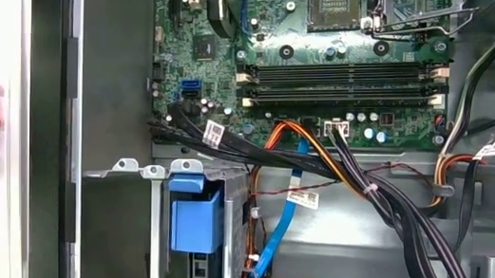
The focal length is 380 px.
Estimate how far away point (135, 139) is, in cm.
31.3
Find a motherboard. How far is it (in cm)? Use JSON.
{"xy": [284, 22], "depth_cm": 32.2}
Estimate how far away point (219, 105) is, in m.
0.334
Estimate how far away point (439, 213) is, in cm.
28.1
